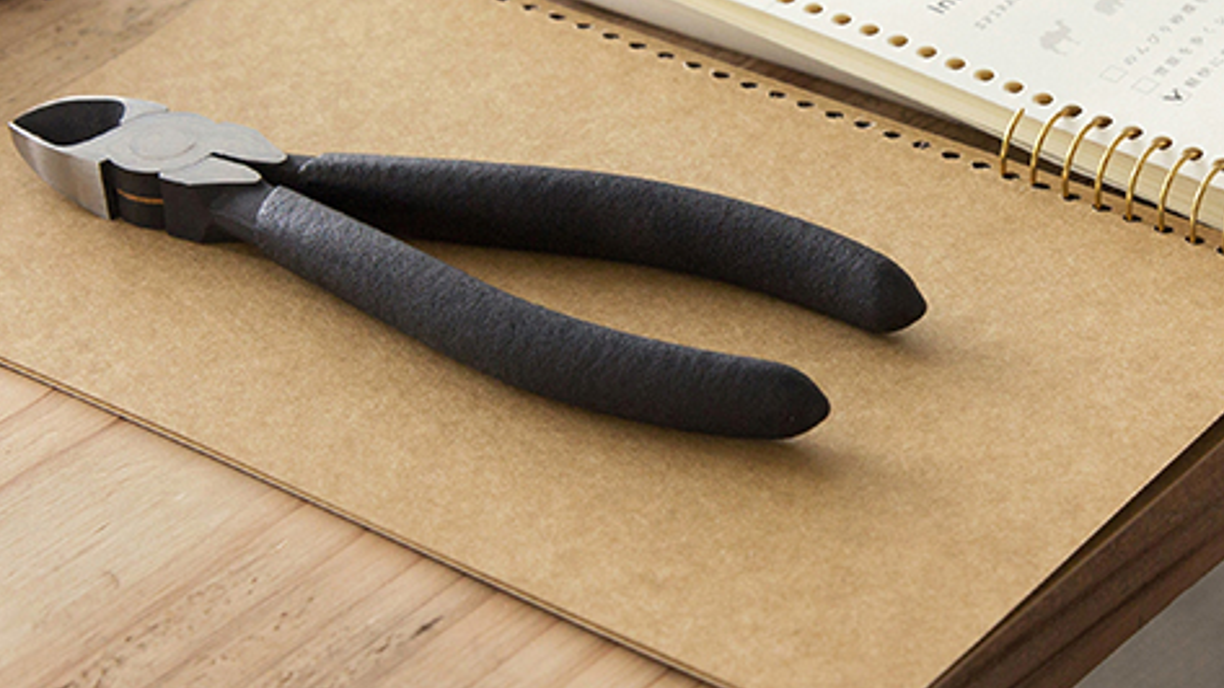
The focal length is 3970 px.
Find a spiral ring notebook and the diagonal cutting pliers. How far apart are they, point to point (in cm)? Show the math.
Spiral ring notebook: pixel (565, 484), depth ≈ 61.2 cm
Diagonal cutting pliers: pixel (482, 208), depth ≈ 64.6 cm
Gap across the image ≈ 4.6 cm
Depth gap = 64.6 − 61.2 = 3.4 cm
Distance = √(gap across the image² + depth gap²) = √(4.6² + 3.4²) = 5.7 cm
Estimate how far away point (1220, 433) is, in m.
0.626
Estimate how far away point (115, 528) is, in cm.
61.3
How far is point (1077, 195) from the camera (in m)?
0.665
